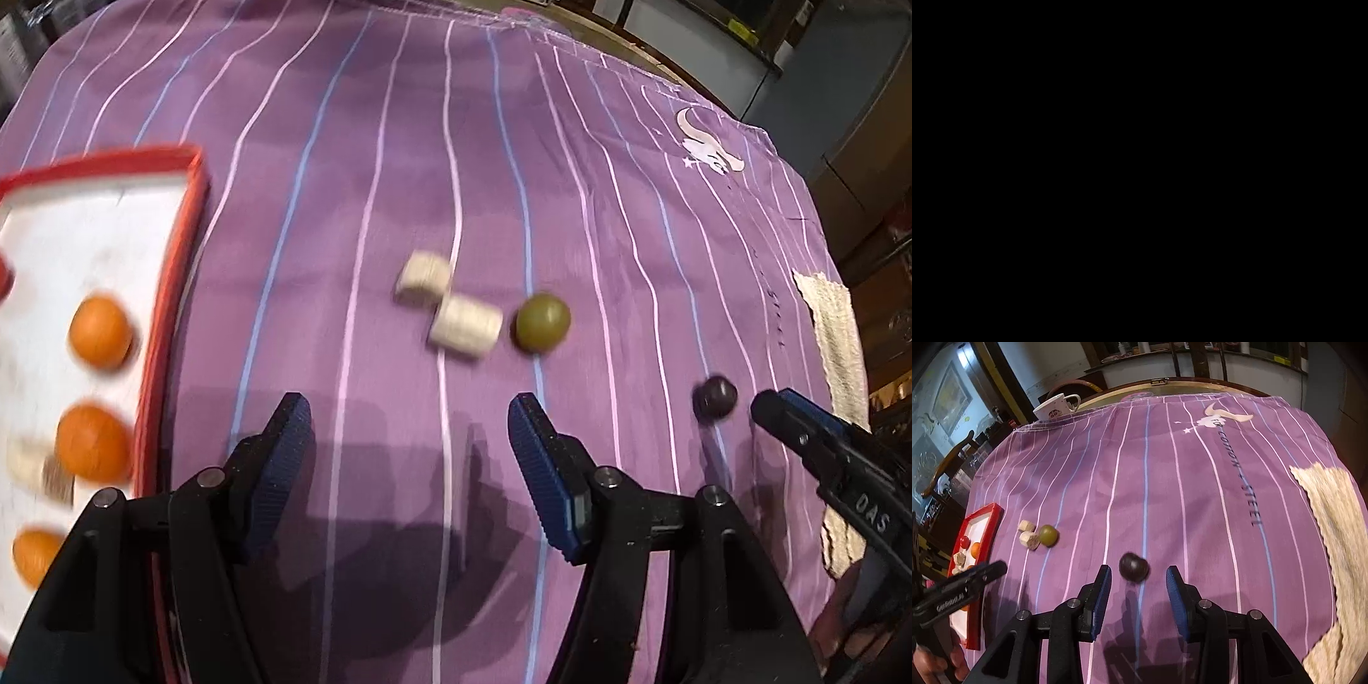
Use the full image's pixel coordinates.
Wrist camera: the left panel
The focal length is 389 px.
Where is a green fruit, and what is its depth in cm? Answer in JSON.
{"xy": [543, 322], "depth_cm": 16.3}
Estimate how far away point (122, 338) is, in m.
0.130
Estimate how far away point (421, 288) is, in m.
0.164
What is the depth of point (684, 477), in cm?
15.0
